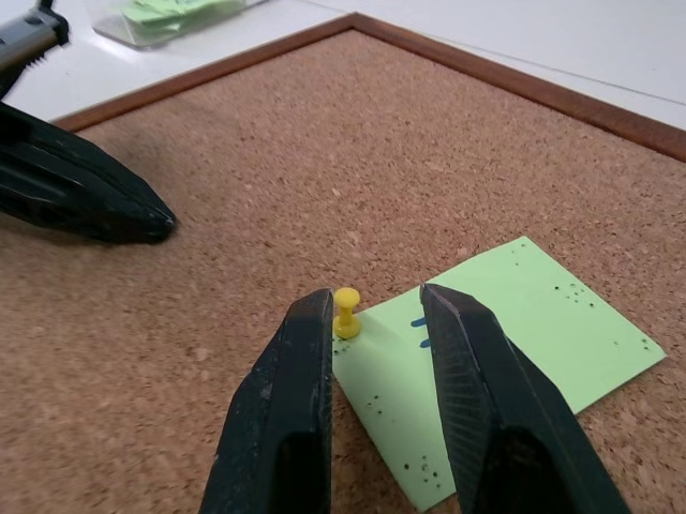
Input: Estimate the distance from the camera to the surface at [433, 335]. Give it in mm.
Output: 95 millimetres
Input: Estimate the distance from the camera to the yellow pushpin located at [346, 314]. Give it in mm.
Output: 112 millimetres
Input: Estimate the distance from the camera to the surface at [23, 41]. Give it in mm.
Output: 150 millimetres
